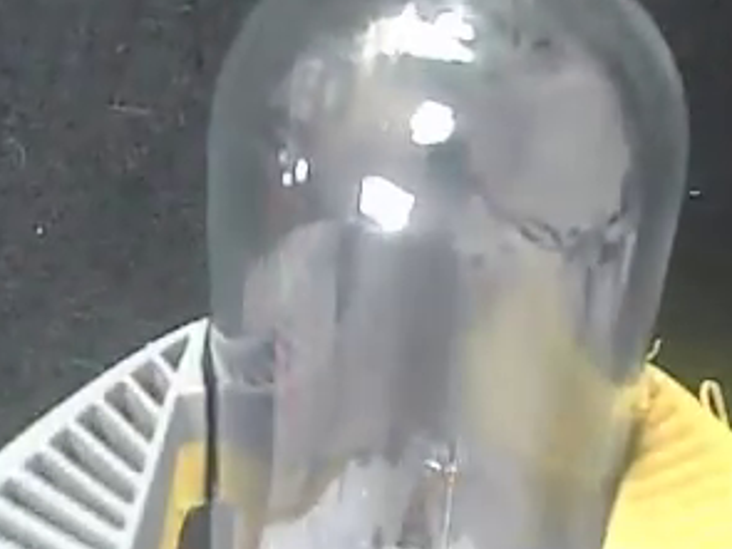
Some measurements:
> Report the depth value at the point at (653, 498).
10.5 centimetres from the camera.
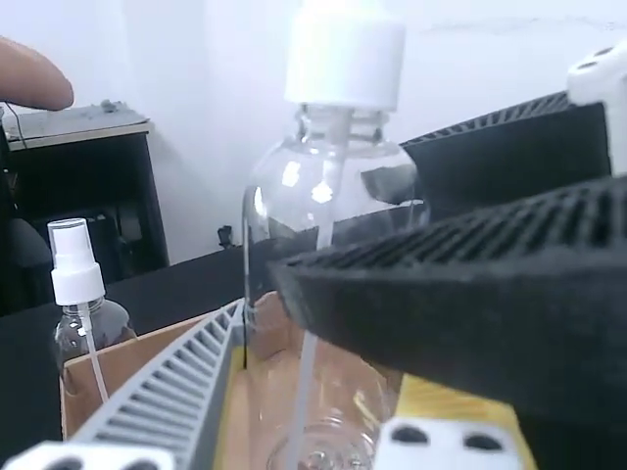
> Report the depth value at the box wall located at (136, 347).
25.7 centimetres from the camera.
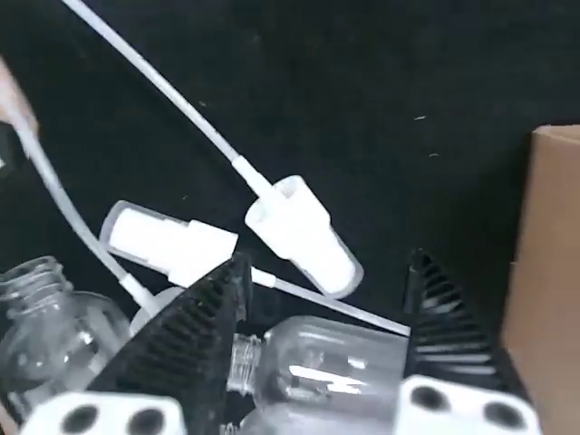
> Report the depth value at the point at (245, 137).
13.7 centimetres from the camera.
